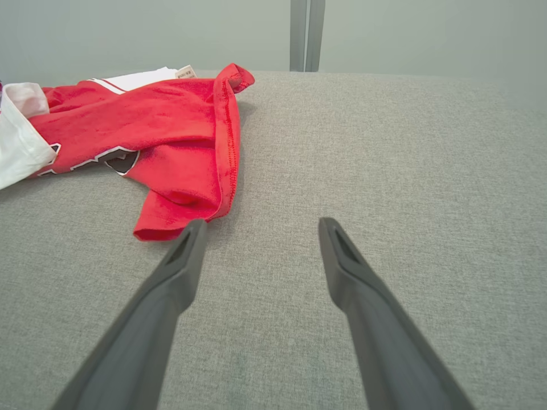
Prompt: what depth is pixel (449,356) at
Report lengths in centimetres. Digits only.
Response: 18.3

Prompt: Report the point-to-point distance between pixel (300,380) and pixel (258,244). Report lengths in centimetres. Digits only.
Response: 9.6

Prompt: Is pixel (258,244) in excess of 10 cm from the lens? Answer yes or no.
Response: Yes

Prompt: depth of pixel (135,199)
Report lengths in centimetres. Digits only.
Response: 25.4

